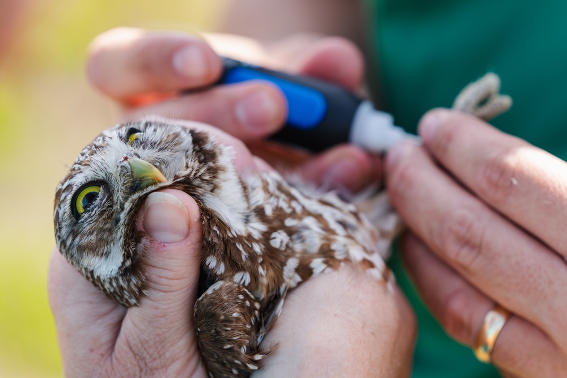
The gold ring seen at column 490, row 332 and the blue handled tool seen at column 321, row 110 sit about nine centimetres from each other.
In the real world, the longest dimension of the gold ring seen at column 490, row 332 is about two centimetres.
